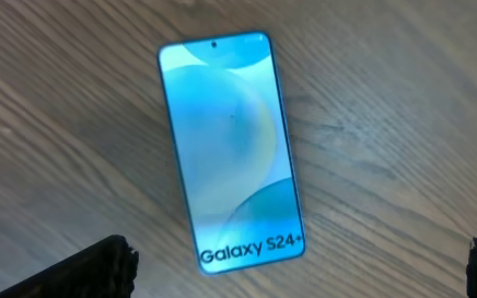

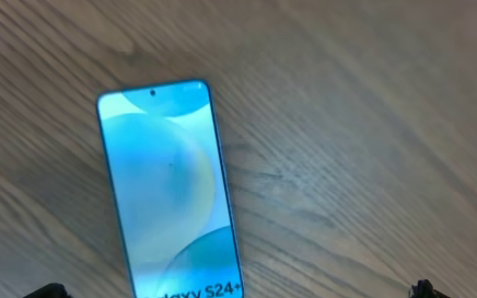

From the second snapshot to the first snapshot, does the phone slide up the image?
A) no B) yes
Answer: B
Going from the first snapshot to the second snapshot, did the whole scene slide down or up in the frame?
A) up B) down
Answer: B
